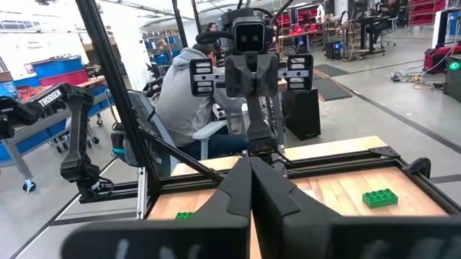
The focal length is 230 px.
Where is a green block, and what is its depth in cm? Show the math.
Pixel: (379, 197)
Edge pixels: (363, 201), (396, 195)
Apparent span = √((396 - 363)² + (201 - 195)²) = 34 px
True span ≈ 7.2 cm
Depth = focal length × true span / apparent span = 230 × 7.2 / 34 = 48.7 cm
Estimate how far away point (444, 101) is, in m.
2.753
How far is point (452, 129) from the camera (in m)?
2.188
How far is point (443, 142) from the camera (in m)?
2.041
